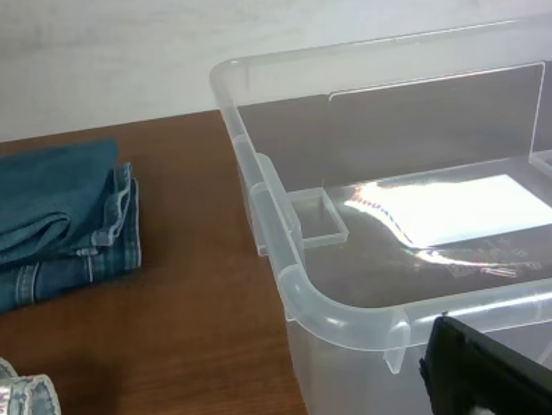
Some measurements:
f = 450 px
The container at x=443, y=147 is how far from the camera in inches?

approximately 16.6 in

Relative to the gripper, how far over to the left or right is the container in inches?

right: 8.5 in

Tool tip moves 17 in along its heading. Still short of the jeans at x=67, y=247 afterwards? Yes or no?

no

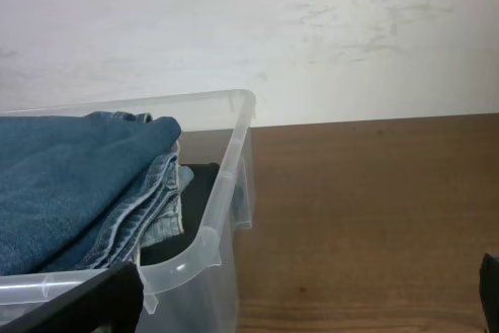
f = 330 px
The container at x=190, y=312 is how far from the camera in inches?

approximately 8.1 in

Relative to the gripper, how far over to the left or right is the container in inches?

left: 2.6 in

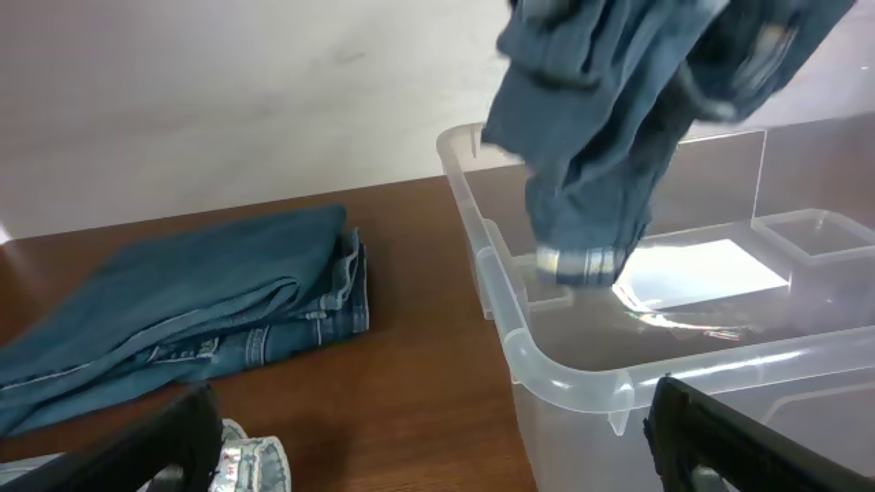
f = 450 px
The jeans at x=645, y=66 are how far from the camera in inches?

approximately 6.9 in

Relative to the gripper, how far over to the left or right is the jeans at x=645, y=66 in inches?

right: 3.3 in

